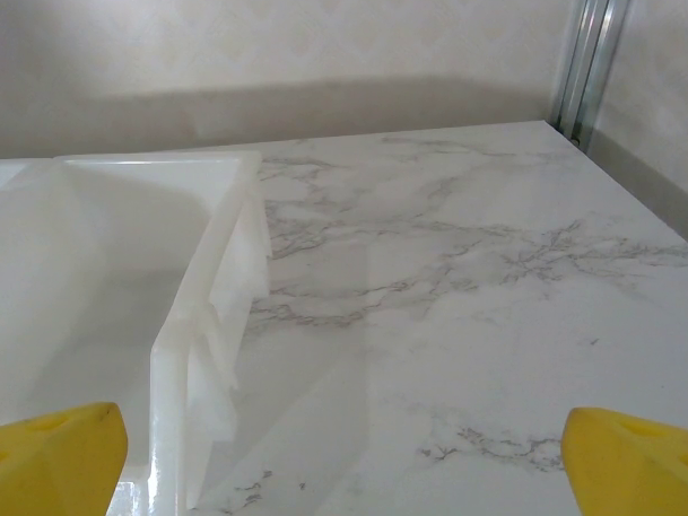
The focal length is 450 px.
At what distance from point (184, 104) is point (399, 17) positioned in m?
0.228

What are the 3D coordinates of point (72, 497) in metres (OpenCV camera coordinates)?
(-0.048, 0.042, 0.078)

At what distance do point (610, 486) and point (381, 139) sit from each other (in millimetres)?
398

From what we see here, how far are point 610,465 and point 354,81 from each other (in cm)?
43.2

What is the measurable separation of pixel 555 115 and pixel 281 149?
298 mm

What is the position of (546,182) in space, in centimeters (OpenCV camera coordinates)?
(16.5, -6.2, 36.2)

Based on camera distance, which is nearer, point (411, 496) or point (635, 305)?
point (411, 496)

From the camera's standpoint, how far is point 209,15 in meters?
0.402

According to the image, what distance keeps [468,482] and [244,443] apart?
0.095 metres

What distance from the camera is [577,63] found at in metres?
0.442

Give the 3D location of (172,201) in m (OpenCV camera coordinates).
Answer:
(-0.098, -0.032, 0.251)

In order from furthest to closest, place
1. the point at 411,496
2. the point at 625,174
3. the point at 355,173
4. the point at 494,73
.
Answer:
the point at 494,73, the point at 625,174, the point at 355,173, the point at 411,496

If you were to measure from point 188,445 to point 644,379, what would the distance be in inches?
8.04

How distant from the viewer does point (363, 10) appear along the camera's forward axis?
41.1 cm

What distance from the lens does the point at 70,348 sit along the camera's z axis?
23.6 centimetres

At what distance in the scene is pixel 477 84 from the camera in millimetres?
462

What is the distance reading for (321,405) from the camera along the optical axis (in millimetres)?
207

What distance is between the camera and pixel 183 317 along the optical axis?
14.6 centimetres

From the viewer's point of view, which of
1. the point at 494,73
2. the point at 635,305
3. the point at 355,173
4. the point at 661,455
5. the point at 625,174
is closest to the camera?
the point at 661,455

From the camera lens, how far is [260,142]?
17.75 inches

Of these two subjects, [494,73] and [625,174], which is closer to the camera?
[625,174]

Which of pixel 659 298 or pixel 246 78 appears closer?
pixel 659 298

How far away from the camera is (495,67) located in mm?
454
